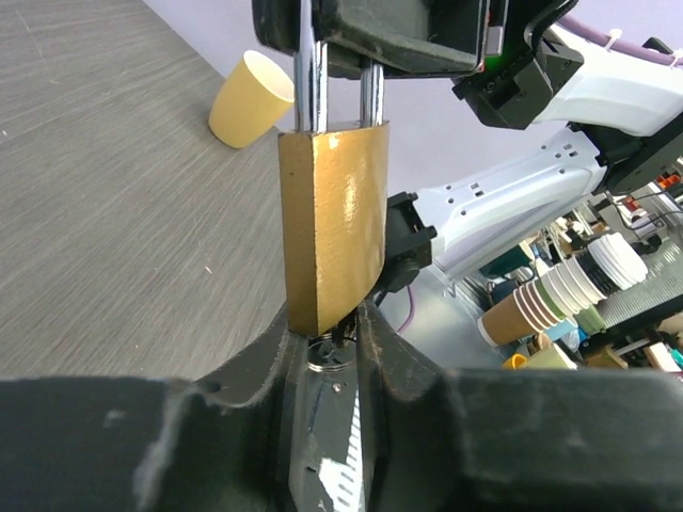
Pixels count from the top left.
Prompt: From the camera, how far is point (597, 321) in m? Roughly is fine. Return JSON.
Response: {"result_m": 4.27}

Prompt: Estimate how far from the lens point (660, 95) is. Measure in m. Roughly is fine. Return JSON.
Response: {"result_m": 0.34}

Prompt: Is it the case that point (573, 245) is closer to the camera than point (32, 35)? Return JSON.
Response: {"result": false}

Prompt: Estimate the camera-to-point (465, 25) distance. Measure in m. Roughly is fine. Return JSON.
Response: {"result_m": 0.13}

